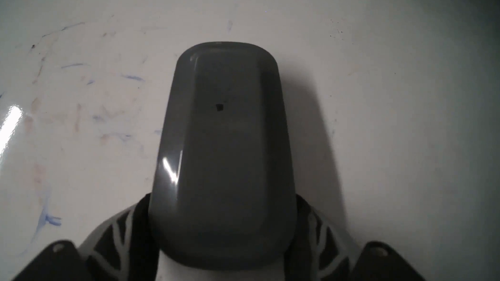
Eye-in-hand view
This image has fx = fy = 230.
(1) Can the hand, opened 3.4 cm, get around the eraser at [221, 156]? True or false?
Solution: false
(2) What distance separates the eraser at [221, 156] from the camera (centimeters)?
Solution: 9.6 cm
